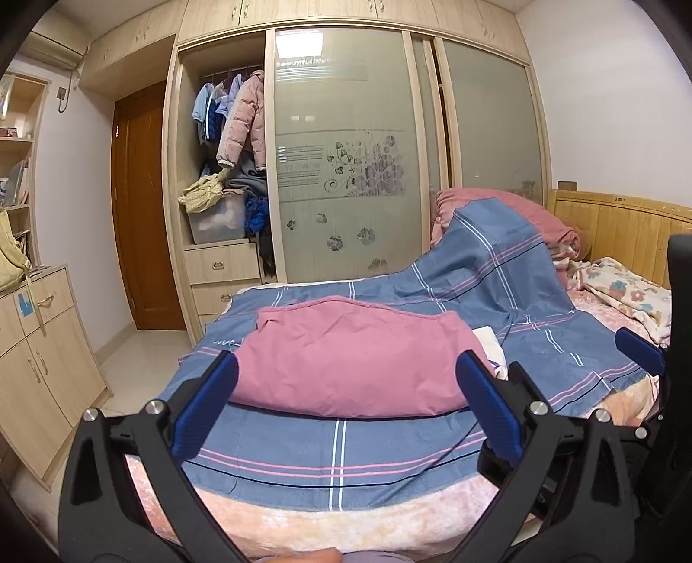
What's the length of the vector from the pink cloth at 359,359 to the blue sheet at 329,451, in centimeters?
18.5 centimeters or so.
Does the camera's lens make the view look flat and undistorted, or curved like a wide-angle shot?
The view looks curved, like a wide-angle or fisheye shot.
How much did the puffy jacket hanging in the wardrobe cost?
I can't tell from the photo what the jacket cost.
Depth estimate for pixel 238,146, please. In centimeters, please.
116.1 centimeters from the camera.
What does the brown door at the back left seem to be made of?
It seems to be made of wood.
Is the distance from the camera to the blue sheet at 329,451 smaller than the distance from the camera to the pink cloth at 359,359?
Yes
